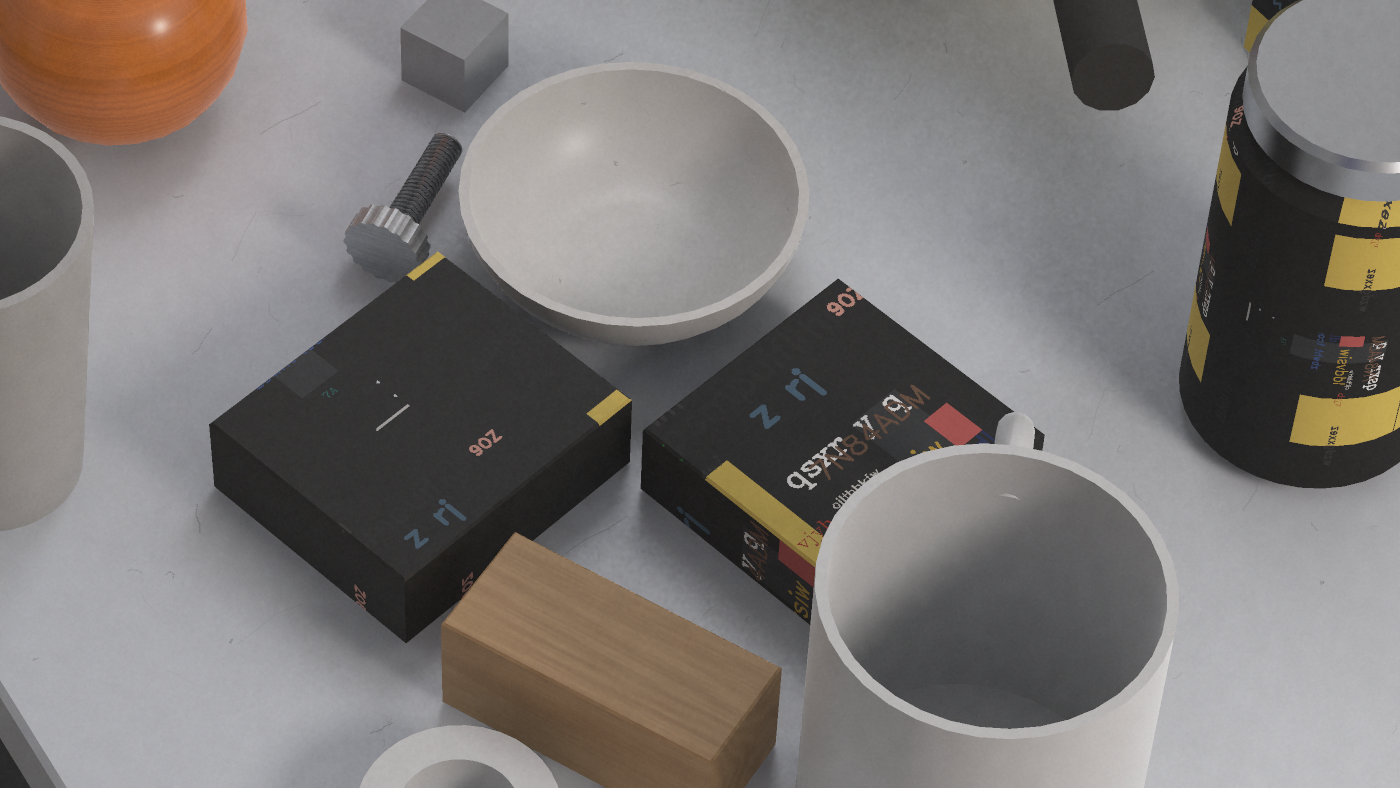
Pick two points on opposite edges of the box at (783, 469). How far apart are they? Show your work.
Actual size ≈ 8.3 cm
Edges: (709, 543), (918, 339)
Apparent size = √((918 − 709)² + (543 − 339)²) = 292 px
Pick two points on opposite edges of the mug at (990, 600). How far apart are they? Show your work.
Actual size ≈ 9.0 cm
Edges: (813, 600), (1178, 600)
Apparent size = 1178 − 813 = 365 px
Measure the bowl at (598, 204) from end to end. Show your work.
Actual size ≈ 9.9 cm
Edges: (460, 204), (808, 204)
Apparent size = 808 − 460 = 348 px
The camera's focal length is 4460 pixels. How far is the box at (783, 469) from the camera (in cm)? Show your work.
Depth = focal length × actual size / apparent size = 4460 × 8.3 / 292 = 126.8 cm
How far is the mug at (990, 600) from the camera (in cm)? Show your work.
Depth = focal length × actual size / apparent size = 4460 × 9.0 / 365 = 110.0 cm
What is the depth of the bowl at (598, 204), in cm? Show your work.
Depth = focal length × actual size / apparent size = 4460 × 9.9 / 348 = 126.9 cm
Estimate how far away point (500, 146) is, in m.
1.290
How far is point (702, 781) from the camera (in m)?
1.152
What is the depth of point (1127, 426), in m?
1.264
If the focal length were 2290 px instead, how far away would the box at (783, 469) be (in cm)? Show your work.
Depth = focal length × actual size / apparent size = 2290 × 8.3 / 292 = 65.1 cm
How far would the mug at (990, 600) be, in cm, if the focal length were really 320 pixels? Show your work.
Depth = focal length × actual size / apparent size = 320 × 9.0 / 365 = 7.9 cm
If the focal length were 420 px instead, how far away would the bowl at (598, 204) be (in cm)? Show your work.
Depth = focal length × actual size / apparent size = 420 × 9.9 / 348 = 11.9 cm
